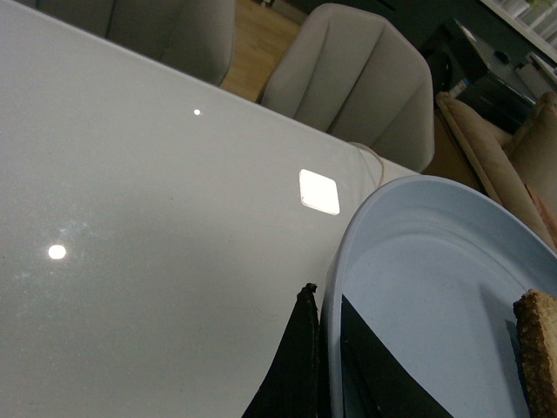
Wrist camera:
<question>is the spot at pixel <108, 117> nearer to camera compared to the plate at <435, 287></question>
<answer>no</answer>
<question>Need the camera-distance difference: the spot at pixel <98, 81> minus the spot at pixel <204, 398>. Tell me briefly.</question>
<answer>Around 16.0 centimeters deeper.</answer>
<question>Work out how far the plate at <435, 287> is from the bread at <540, 347>. Tell me briefly.</question>
<answer>~5.0 centimeters</answer>
